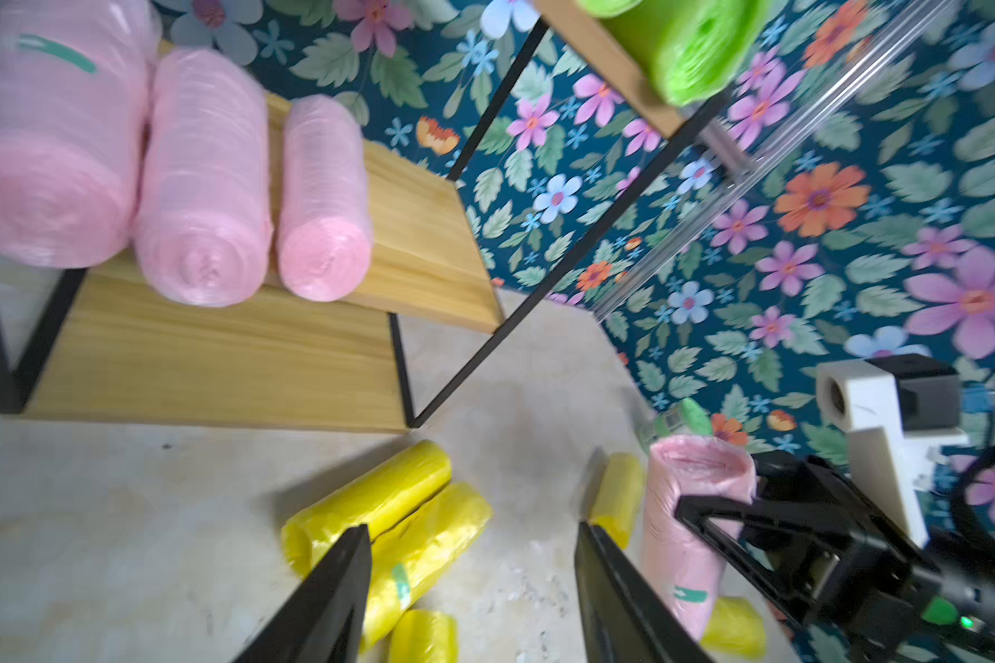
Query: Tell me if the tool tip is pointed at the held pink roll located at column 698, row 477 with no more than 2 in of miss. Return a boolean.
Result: false
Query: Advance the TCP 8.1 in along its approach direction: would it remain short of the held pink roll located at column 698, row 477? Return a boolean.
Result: false
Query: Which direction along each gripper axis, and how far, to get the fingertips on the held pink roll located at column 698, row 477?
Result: right by 5.0 in / down by 3.1 in / forward by 3.7 in
